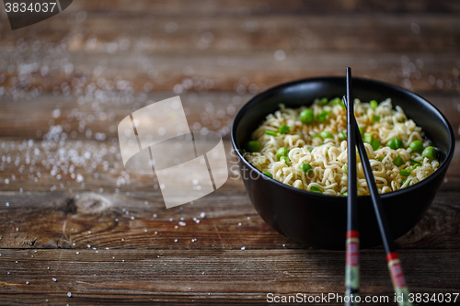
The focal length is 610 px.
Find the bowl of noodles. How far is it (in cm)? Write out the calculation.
Location: (317, 158)
Endpoints: (238, 158), (452, 156)
Size in the image = √((452 - 238)² + (158 - 156)²) = 214 px
Physical size ≈ 16.4 cm
Distance from the camera = focal length · physical size / size in the image = 610 · 16.4 / 214 = 46.7 cm
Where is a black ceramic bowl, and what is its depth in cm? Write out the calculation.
Location: (332, 209)
Endpoints: (242, 171), (448, 164)
Size in the image = √((448 - 242)² + (171 - 164)²) = 206 px
Physical size ≈ 14.6 cm
Distance from the camera = focal length · physical size / size in the image = 610 · 14.6 / 206 = 43.2 cm
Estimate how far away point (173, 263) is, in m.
0.46
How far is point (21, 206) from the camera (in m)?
0.52
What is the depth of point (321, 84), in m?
0.53
